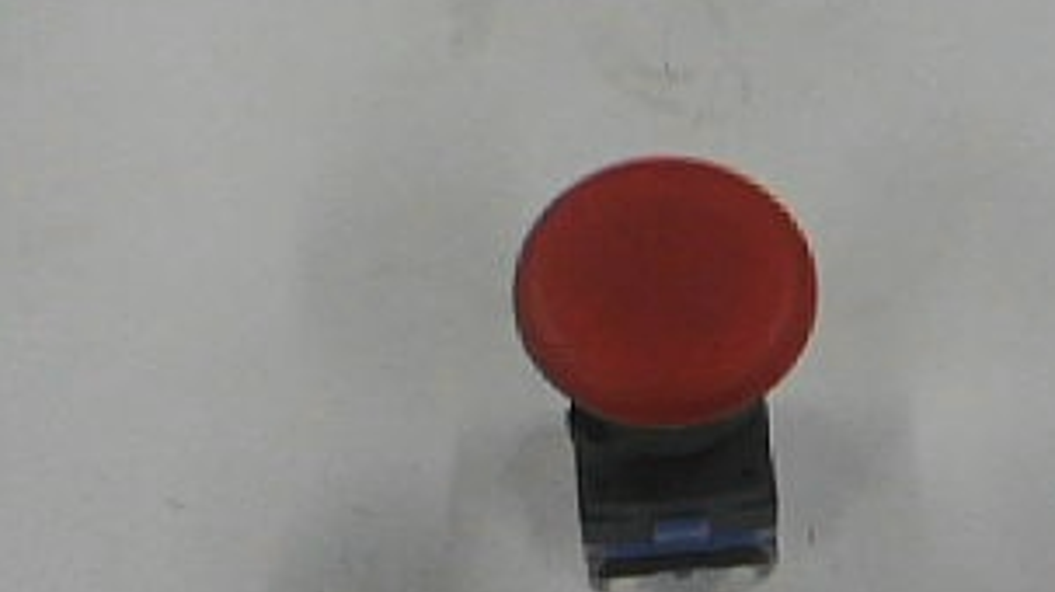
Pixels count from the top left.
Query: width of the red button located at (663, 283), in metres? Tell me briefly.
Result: From the image, the width of the red button located at (663, 283) is estimated at 0.036m.
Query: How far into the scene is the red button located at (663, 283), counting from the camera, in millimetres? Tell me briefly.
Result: Looking through the camera, the red button located at (663, 283) is about 208mm away.
